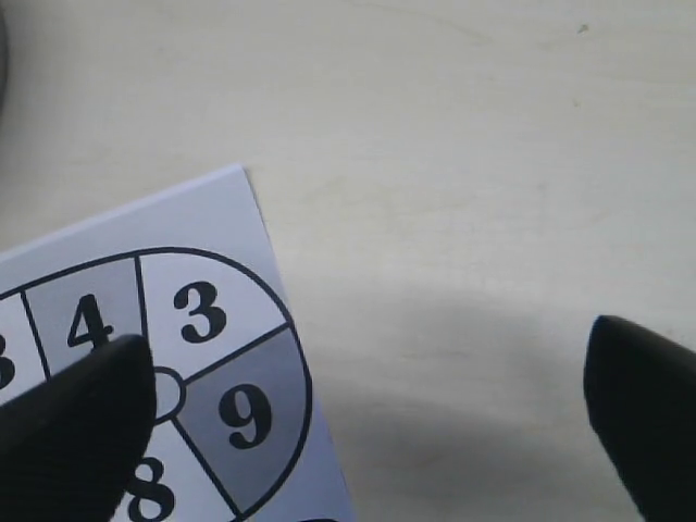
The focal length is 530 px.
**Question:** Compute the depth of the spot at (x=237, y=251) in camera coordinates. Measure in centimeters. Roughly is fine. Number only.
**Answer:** 21

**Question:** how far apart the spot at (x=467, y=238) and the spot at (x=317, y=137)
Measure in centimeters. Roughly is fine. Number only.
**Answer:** 7

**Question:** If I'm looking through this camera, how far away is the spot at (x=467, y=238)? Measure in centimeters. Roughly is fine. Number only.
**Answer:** 19

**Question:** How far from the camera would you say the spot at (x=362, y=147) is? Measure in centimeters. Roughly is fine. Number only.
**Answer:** 20

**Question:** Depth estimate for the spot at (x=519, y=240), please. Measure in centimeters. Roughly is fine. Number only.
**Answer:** 19

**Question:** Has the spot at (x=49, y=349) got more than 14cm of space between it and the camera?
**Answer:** yes

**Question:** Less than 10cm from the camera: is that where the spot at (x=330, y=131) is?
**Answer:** no

